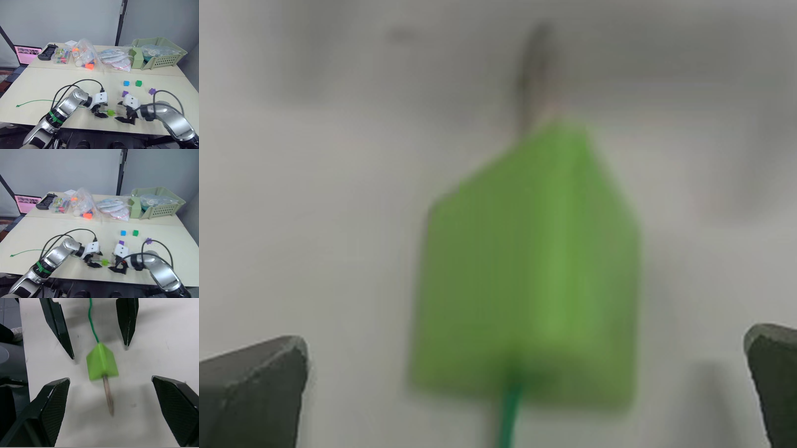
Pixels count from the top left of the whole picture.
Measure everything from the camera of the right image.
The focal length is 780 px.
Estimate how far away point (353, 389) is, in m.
0.11
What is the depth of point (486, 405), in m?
0.11
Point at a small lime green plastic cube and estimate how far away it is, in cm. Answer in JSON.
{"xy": [533, 275], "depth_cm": 9.5}
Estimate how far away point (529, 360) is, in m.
0.10
